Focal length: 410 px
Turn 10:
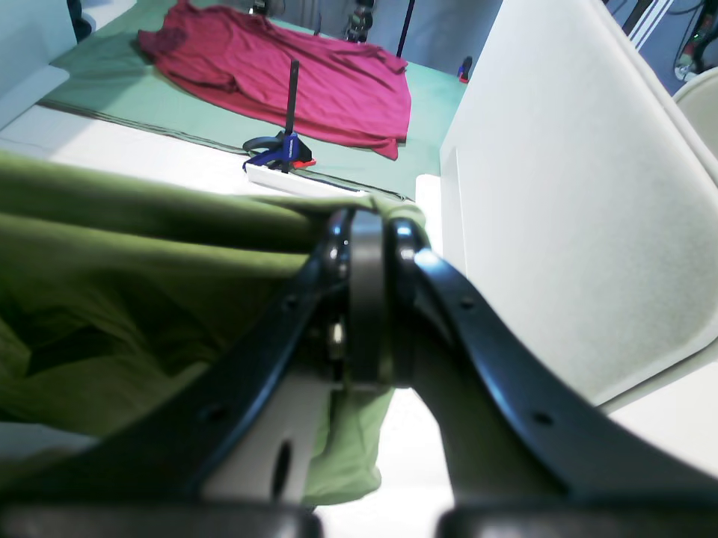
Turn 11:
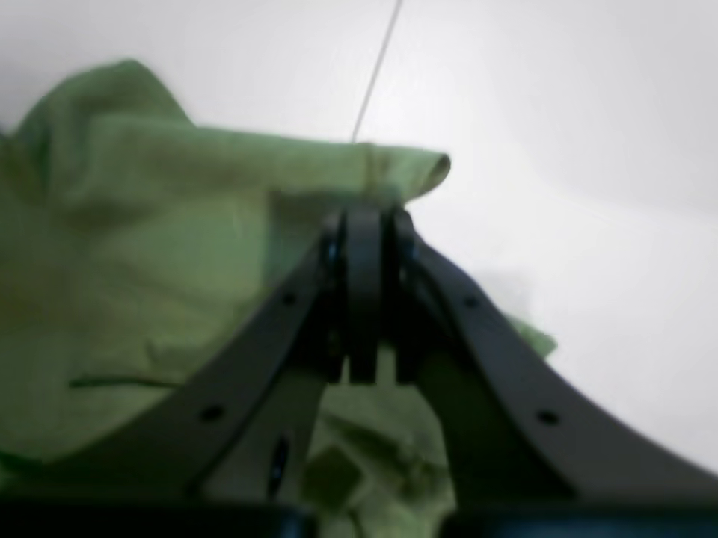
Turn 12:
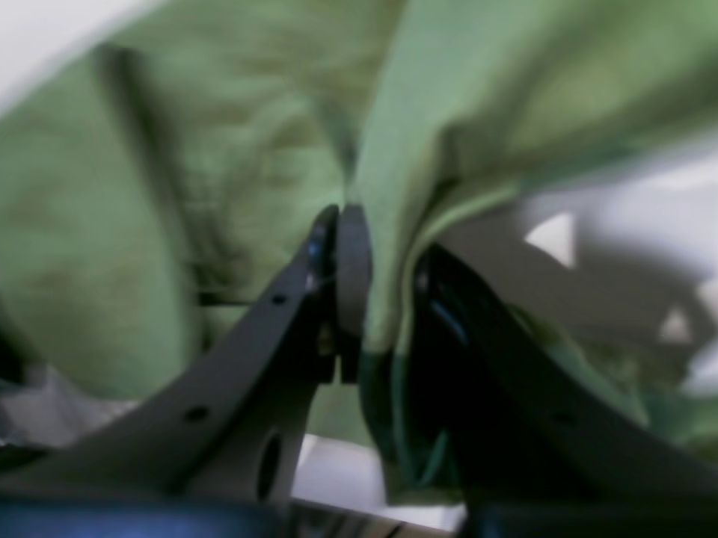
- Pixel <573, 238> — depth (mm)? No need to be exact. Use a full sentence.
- The camera sees pixel <573, 238> at a depth of 144 mm.
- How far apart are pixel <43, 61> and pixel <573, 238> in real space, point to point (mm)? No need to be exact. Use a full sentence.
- As the crow flies, pixel <43, 61> to pixel <573, 238> is 313 mm.
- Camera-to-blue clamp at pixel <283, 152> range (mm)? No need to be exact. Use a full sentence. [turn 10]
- Measured from the camera, the blue clamp at pixel <283, 152> is 877 mm away.
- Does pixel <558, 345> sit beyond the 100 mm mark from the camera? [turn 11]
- Yes
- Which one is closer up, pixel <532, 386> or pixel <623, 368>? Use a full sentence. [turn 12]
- Of pixel <532, 386> and pixel <623, 368>, the shallower in depth is pixel <532, 386>.
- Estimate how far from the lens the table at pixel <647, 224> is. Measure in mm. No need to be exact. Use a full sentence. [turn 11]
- The depth of the table at pixel <647, 224> is 201 mm.
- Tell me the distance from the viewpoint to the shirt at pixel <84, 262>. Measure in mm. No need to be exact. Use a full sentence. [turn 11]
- The range from the camera to the shirt at pixel <84, 262> is 166 mm.
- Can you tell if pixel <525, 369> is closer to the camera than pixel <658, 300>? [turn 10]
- Yes
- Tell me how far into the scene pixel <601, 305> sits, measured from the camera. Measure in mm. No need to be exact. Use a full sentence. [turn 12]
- Pixel <601, 305> appears at a camera distance of 146 mm.
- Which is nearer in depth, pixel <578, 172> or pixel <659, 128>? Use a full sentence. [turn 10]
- Between pixel <578, 172> and pixel <659, 128>, the one more in the foreground is pixel <659, 128>.
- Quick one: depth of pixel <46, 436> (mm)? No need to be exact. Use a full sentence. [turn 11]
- From the lens, pixel <46, 436> is about 173 mm away.
